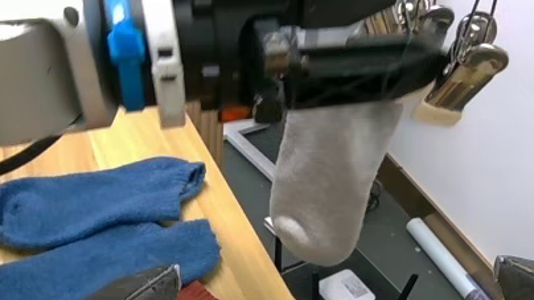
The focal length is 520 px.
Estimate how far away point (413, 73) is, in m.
0.210
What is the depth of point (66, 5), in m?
0.175
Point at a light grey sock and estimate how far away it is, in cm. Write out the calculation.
Pixel: (329, 172)
Edge pixels: (280, 150), (371, 186)
Size in pixels = sqrt((371 - 280)^2 + (186 - 150)^2) = 98 px
Physical size: about 5.4 cm
Distance = focal length * physical size / size in pixels = 520 * 5.4 / 98 = 28.7 cm
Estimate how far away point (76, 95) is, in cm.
19.3
